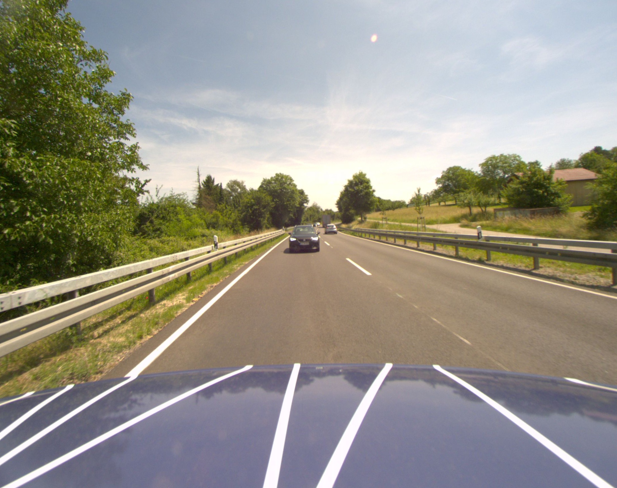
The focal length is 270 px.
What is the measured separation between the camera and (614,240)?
674 inches

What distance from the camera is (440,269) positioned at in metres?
9.80

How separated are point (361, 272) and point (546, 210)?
84.8 ft

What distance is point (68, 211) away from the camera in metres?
7.32

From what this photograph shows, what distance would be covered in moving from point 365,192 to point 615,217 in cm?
3562

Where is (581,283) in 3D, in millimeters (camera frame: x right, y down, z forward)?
(7030, 985, 7401)

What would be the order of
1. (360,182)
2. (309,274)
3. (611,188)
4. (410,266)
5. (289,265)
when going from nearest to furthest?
1. (309,274)
2. (410,266)
3. (289,265)
4. (611,188)
5. (360,182)

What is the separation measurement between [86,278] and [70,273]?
128 cm

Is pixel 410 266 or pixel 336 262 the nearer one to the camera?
pixel 410 266

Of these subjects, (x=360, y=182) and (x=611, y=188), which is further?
(x=360, y=182)

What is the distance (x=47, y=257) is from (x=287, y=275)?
748cm

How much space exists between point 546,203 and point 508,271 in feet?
80.2

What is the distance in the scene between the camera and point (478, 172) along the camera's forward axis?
71648 mm

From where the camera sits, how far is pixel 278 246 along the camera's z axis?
21.4 metres

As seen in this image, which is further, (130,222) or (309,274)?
(130,222)

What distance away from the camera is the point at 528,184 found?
27.7 m

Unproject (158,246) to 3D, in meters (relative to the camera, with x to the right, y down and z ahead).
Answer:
(-9.31, 0.15, 16.49)

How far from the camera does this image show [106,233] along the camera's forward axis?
9.09m

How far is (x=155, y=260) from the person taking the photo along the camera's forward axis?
591 inches

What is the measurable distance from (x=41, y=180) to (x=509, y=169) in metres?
85.1

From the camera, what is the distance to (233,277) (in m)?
9.07

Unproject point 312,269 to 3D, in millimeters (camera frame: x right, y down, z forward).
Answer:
(104, 933, 10259)

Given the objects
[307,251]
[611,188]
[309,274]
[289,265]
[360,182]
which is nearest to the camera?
[309,274]
